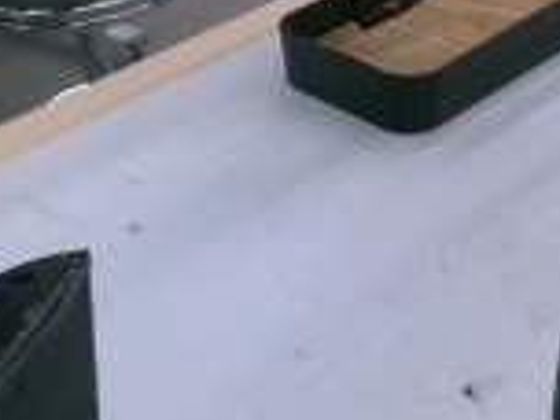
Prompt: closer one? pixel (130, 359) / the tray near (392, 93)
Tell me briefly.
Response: Pixel (130, 359), I think.

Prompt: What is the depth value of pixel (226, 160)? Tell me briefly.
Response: Somewhere near 369 mm.

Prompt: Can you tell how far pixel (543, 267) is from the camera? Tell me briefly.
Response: Close to 295 mm.

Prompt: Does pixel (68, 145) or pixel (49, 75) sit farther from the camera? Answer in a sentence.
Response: That's pixel (49, 75).

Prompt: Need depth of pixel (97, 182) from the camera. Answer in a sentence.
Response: I'd say 366 mm.

